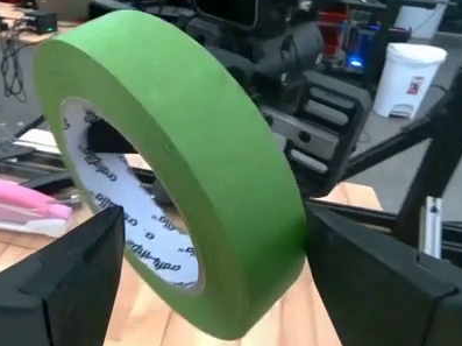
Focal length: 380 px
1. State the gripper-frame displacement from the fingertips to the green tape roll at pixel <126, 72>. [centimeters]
2.4 cm to the left, 4.4 cm up and 0.4 cm back from the fingertips.
